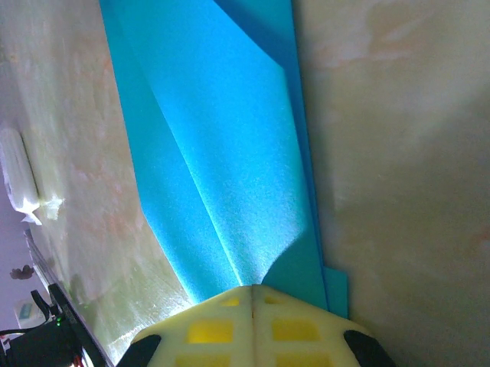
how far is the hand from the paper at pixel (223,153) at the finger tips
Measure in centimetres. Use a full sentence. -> The gap from the gripper tips to the paper at pixel (223,153) is around 5 centimetres.
